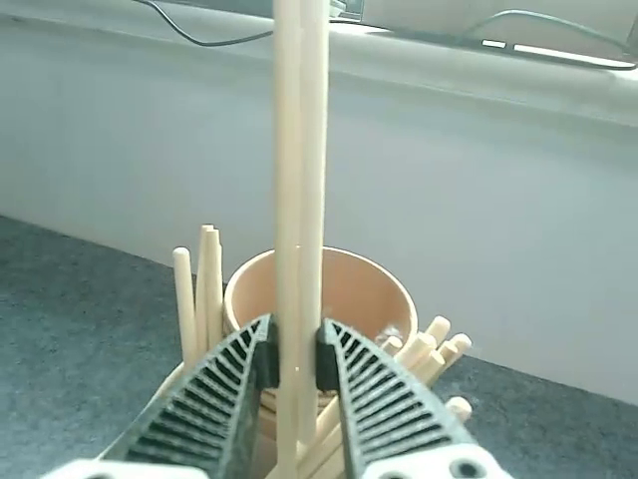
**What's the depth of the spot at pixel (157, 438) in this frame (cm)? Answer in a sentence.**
In camera coordinates, the spot at pixel (157, 438) has a depth of 8.1cm.

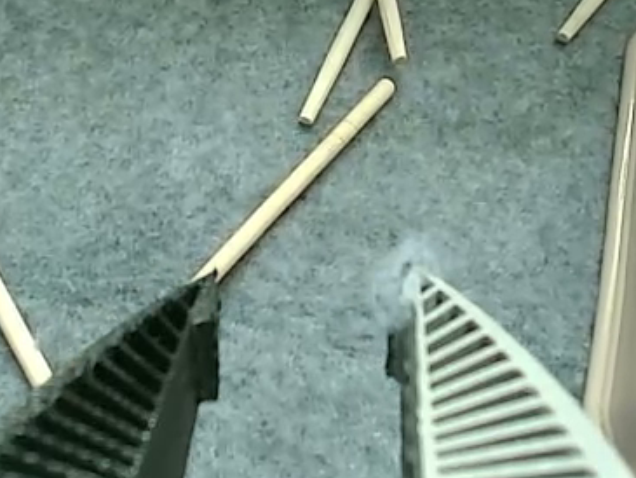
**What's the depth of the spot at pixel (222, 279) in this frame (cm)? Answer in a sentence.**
In camera coordinates, the spot at pixel (222, 279) has a depth of 20.8cm.

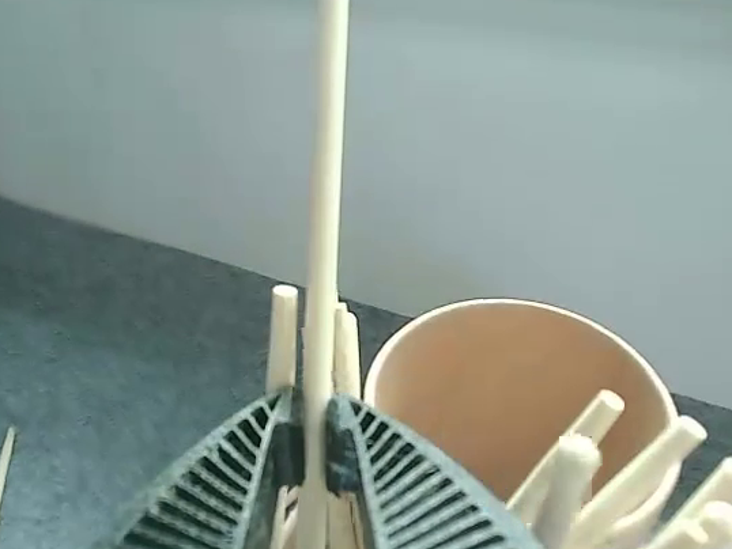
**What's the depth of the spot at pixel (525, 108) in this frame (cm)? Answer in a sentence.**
In camera coordinates, the spot at pixel (525, 108) has a depth of 35.6cm.

